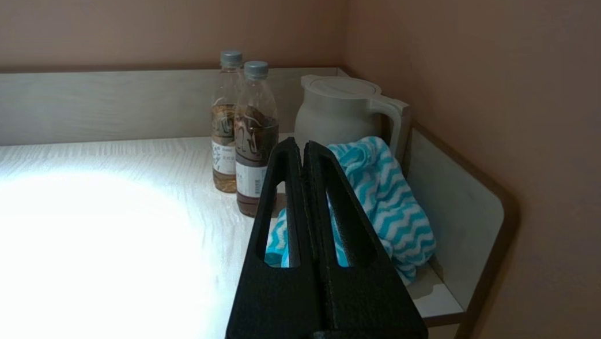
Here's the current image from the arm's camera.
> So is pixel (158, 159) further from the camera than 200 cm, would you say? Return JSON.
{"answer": false}
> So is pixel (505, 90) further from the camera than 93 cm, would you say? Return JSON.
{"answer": false}
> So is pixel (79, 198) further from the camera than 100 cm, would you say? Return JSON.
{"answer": false}
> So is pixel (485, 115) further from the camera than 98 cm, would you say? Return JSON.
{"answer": false}
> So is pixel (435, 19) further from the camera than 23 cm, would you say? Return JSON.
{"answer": true}
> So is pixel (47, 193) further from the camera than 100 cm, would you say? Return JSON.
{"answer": false}
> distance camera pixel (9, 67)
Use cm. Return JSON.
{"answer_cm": 68.8}
